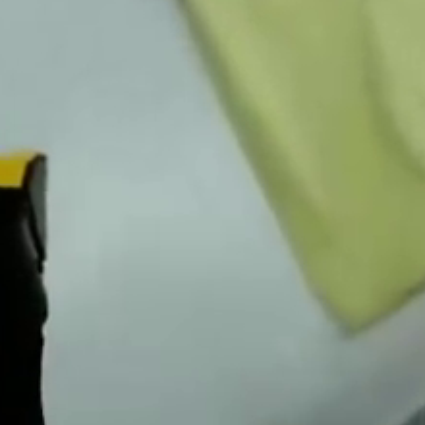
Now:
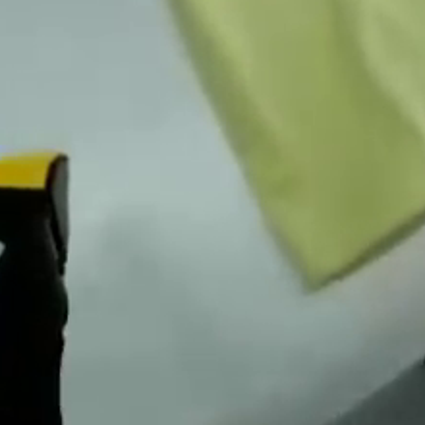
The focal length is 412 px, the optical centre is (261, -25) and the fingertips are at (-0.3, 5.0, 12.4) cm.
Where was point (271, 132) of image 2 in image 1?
[308, 194]
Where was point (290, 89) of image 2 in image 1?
[325, 152]
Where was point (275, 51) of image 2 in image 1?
[309, 114]
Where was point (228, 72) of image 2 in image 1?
[267, 138]
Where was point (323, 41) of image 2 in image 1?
[355, 102]
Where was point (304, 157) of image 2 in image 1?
[339, 216]
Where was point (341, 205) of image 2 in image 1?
[372, 256]
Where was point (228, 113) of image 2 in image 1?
[270, 179]
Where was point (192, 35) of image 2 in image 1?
[229, 100]
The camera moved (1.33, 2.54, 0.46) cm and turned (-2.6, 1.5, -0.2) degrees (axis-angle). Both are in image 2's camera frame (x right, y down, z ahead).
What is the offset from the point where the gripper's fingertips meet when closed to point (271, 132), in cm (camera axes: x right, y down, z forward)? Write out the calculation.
Match in image 1: (308, 194)
Lens distortion: too large to triangulate
Estimated depth: about 17.6 cm
Right of the camera: about 0.5 cm
Down from the camera: about 7.1 cm
From the fingertips = (right, down, depth) - fingertips = (0.5, 7.1, 17.6) - (-0.3, 5.0, 12.4) = (0.8, 2.1, 5.2) cm
Between the fingers? no
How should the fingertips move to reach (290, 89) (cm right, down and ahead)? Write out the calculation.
Match in image 1: (325, 152)
Lens distortion: too large to triangulate
Estimated depth: about 19.2 cm
Right of the camera: about 1.4 cm
Down from the camera: about 5.5 cm
From the fingertips = (right, down, depth) - fingertips = (1.4, 5.5, 19.2) - (-0.3, 5.0, 12.4) = (1.7, 0.5, 6.8) cm
Between the fingers? no
